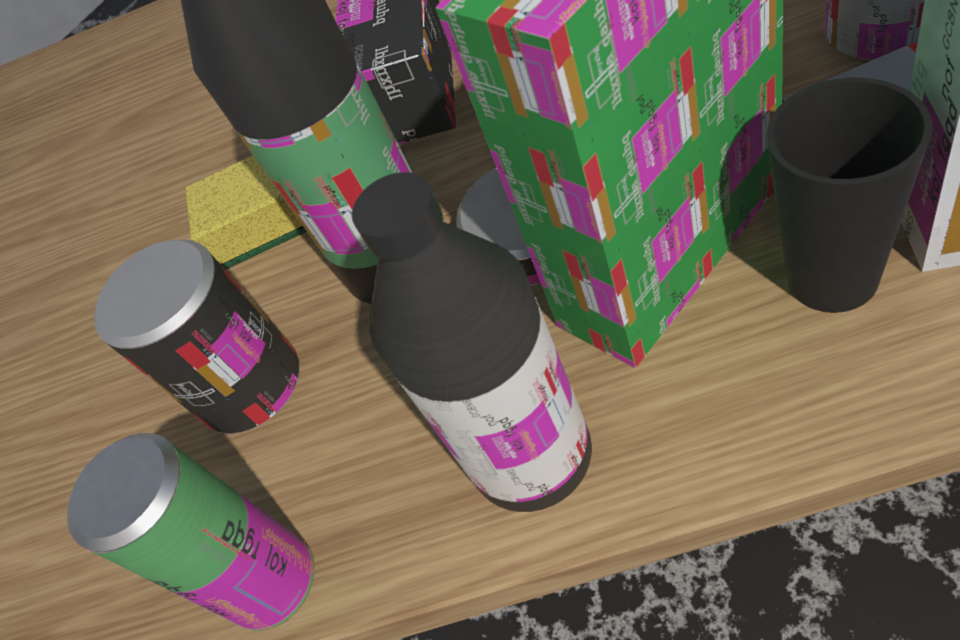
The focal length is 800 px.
What is the depth value of the point at [1, 511]? Use a full sentence.
Answer: The point at [1, 511] sits 525 mm from the camera.
Tell me the distance from the camera to the point at [96, 523]. Use a full sentence.
Answer: The depth of the point at [96, 523] is 325 mm.
Straight-line distance, the can at [197, 336] to the cup at [843, 213]? Use a full sentence.
Answer: Measured in 3D, the distance from the can at [197, 336] to the cup at [843, 213] is 328 mm.
